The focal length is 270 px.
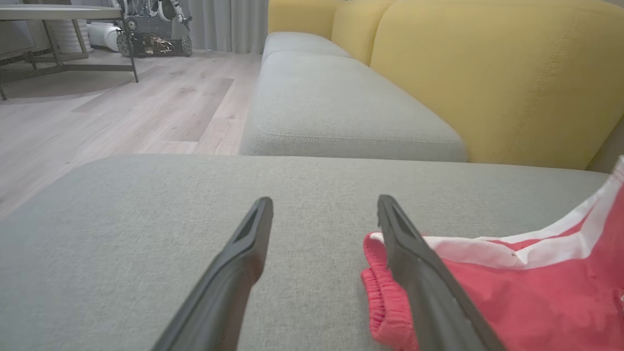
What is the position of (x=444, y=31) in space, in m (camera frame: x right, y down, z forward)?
(0.436, -0.475, 0.856)

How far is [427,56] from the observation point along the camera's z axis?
3.077ft

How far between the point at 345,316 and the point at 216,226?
0.494 ft

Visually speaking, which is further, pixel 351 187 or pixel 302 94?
pixel 302 94

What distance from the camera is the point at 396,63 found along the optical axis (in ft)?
3.898

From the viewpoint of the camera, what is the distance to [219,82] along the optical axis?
2.125m

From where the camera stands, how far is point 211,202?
301 millimetres

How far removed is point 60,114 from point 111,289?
168.0cm

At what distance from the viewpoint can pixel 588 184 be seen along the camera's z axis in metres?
0.426

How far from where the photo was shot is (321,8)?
2.530m

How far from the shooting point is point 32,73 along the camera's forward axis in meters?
1.808

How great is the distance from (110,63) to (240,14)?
160.1 cm

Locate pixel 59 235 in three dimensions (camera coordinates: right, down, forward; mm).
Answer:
(-242, 58, 252)

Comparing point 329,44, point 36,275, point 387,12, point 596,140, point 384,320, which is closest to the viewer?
point 384,320

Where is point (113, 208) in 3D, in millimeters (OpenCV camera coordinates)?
(-213, 35, 288)

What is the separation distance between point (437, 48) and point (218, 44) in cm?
324.5

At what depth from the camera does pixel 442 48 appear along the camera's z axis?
2.814 feet

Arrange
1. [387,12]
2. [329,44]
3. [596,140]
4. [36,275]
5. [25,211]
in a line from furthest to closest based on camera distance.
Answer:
1. [329,44]
2. [387,12]
3. [596,140]
4. [25,211]
5. [36,275]

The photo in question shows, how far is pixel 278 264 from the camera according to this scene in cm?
23.1

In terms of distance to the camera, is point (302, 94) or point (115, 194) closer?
point (115, 194)

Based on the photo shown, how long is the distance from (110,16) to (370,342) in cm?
228.6

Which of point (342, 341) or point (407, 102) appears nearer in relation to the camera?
point (342, 341)

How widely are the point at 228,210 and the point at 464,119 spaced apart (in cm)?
71.4
